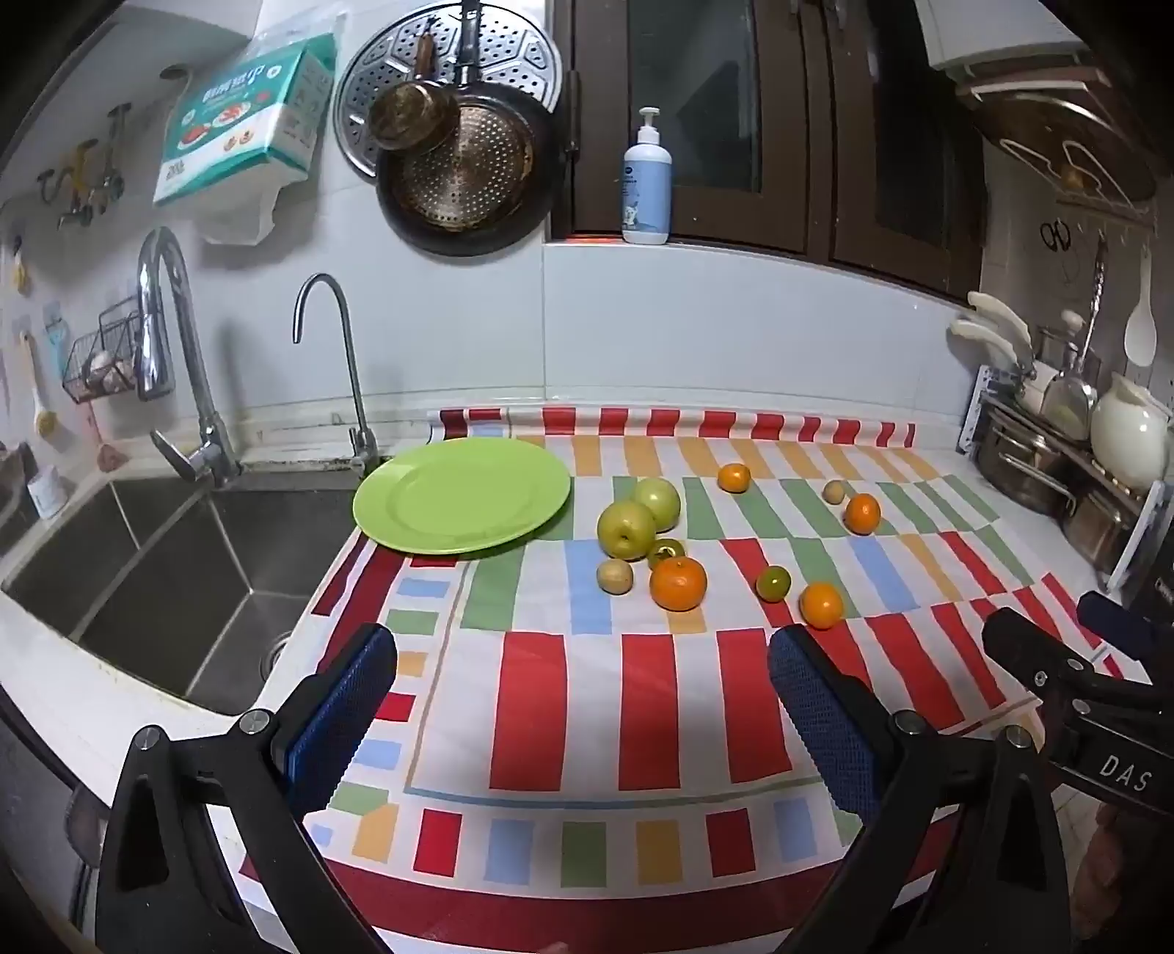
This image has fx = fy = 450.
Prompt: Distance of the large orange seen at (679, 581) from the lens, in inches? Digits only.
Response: 12.2

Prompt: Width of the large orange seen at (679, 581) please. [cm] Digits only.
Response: 4.2

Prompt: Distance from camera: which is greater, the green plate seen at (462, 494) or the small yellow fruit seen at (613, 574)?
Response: green plate

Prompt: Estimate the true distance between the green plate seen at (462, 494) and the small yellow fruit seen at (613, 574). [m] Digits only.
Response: 0.197

